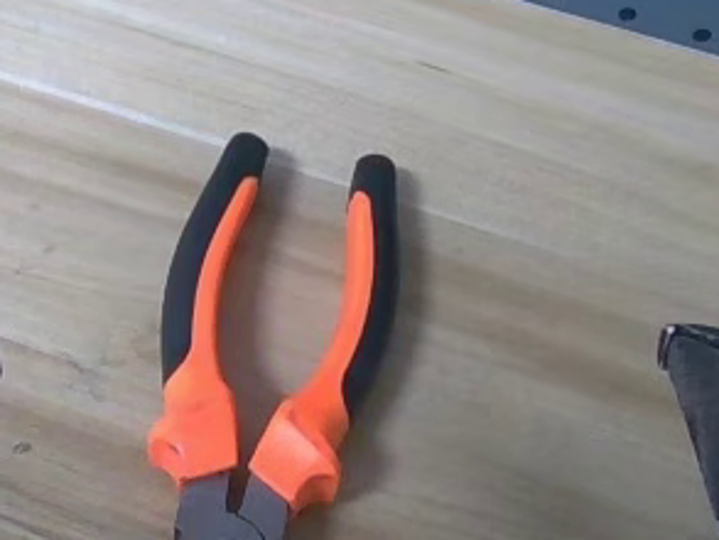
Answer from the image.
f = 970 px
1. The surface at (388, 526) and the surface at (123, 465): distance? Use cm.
About 6.1cm, straight-line.
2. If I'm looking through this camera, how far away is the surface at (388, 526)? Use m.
It's roughly 0.215m from the lens.
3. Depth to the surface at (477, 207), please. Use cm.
Close to 27.5cm.
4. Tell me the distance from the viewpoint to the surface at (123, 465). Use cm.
Somewhere near 21.4cm.
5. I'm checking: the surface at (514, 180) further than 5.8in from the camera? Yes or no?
Yes
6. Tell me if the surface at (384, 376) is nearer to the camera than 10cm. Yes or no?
No
